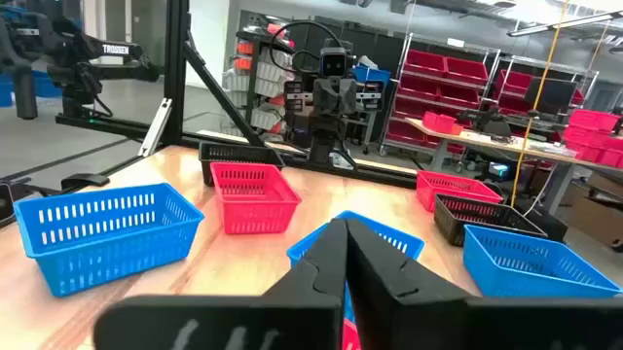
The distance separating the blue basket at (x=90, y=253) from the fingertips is 27.1 centimetres.
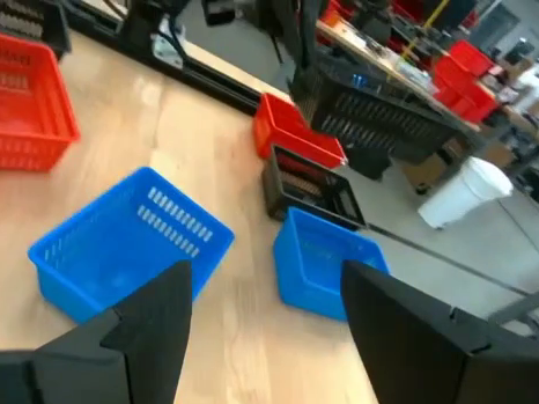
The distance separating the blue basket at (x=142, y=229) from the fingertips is 29.2 centimetres.
